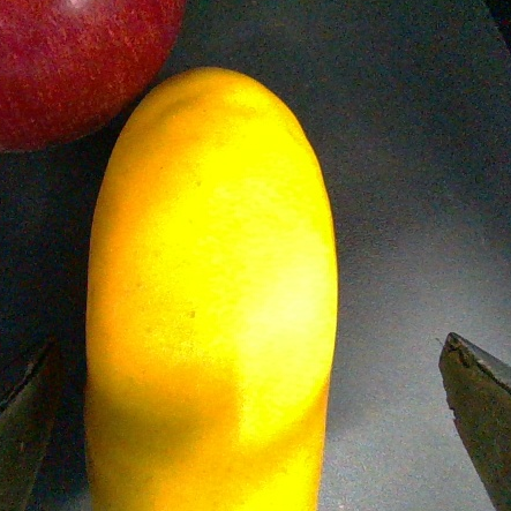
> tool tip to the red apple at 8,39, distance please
Something like 2.9 in.
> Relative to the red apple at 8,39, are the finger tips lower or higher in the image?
The finger tips are lower in the image.
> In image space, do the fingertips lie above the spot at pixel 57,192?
No.
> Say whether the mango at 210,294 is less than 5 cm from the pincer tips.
yes
